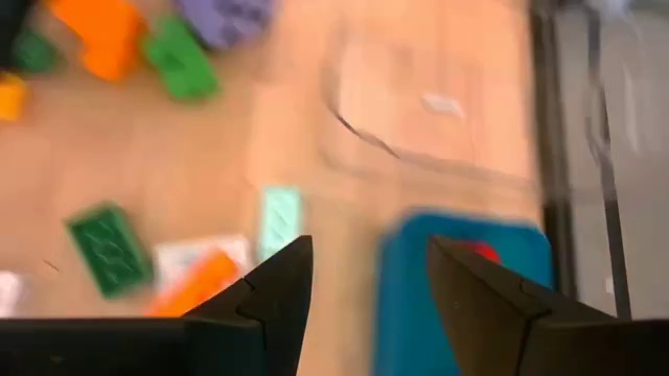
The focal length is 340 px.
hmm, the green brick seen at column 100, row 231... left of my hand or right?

left

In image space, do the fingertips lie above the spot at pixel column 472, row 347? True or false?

true

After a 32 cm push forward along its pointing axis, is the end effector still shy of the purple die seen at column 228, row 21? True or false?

false

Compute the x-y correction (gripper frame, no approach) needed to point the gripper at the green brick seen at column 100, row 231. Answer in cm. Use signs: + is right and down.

[-17.9, 5.6]

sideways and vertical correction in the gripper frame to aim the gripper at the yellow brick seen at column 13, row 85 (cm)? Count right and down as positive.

[-26.3, -4.1]

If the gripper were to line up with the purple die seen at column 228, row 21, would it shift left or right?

left

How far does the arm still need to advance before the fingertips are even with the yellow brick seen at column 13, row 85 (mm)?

177

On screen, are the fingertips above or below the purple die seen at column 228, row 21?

below

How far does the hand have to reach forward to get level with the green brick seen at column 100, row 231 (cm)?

11.7

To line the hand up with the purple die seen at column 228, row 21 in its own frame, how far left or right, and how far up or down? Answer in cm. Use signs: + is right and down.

[-9.8, -8.8]

